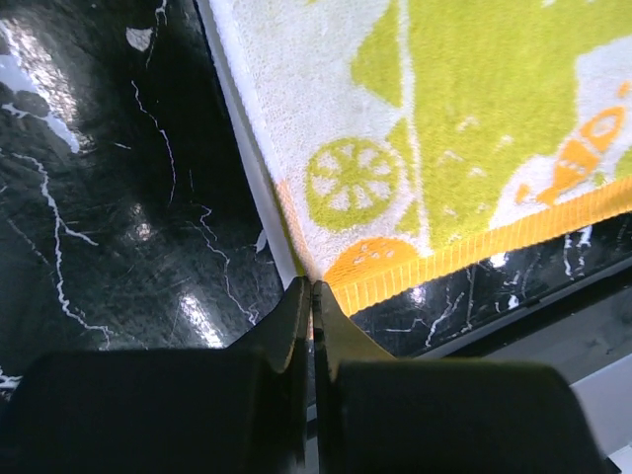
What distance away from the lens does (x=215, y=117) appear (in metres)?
0.115

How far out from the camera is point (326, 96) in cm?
11.9

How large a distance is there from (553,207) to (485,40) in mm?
94

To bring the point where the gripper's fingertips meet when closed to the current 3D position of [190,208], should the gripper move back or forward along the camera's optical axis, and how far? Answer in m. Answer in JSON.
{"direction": "back", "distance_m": 0.020}

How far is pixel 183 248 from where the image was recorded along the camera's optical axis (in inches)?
5.37

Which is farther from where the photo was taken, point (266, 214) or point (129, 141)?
point (266, 214)

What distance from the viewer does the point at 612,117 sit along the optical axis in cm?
16.2

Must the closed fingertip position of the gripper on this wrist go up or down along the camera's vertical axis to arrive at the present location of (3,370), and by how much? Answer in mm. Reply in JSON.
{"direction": "down", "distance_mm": 28}

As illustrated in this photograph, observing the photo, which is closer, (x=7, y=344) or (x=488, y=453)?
(x=488, y=453)

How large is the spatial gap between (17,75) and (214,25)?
5.0 centimetres

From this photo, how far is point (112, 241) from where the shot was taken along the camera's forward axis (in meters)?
0.126

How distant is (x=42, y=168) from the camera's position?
0.106m

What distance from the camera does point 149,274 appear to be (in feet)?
0.451

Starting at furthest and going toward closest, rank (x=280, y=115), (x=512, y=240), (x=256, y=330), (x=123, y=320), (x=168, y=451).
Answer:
1. (x=512, y=240)
2. (x=123, y=320)
3. (x=280, y=115)
4. (x=256, y=330)
5. (x=168, y=451)

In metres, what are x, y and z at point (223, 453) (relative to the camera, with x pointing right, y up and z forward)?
(-0.007, -0.017, 0.030)

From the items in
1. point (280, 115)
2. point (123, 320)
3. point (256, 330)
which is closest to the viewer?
point (256, 330)

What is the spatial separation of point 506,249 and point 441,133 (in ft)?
0.258

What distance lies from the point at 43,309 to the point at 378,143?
0.128 m

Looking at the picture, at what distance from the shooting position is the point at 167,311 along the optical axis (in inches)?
5.90

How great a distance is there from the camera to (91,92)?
0.330ft

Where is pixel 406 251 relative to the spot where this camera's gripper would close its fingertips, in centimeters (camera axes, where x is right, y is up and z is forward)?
(3.9, 1.5, 1.2)

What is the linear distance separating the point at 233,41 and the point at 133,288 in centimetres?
9.1

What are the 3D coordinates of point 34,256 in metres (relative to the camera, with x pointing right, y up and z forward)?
(-0.089, -0.005, 0.119)

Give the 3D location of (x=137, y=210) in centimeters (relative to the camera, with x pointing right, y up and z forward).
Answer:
(-5.8, 1.0, 12.3)

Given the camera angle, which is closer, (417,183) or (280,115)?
(280,115)

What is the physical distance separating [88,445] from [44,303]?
0.125m

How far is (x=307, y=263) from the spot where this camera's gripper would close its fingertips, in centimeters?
1.1
